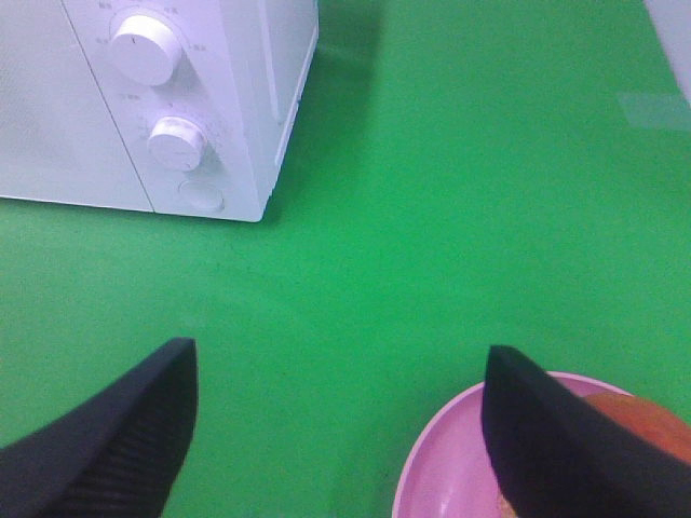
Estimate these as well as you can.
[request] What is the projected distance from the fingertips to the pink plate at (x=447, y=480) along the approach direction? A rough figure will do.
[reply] 15 cm
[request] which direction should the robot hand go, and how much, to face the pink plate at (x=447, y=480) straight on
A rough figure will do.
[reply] 6 cm right, then 18 cm down
